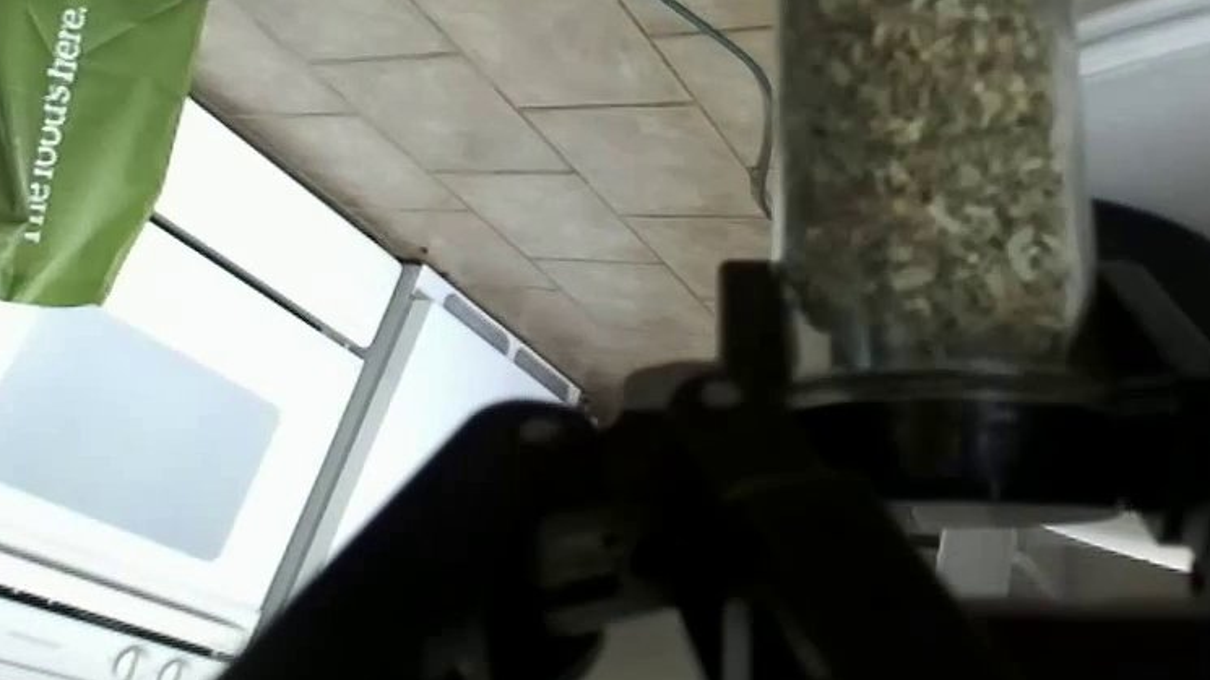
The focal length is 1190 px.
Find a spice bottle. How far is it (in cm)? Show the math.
Location: (936, 210)
Opposite edges: (779, 106), (1075, 102)
Apparent size = sqrt((1075 - 779)^2 + (106 - 102)^2) = 296 px
True size ≈ 4.0 cm
Distance from the camera = focal length * true size / apparent size = 1190 * 4.0 / 296 = 16.1 cm
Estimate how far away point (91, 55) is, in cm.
156.5
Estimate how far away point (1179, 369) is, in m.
0.134
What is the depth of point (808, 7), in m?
0.168
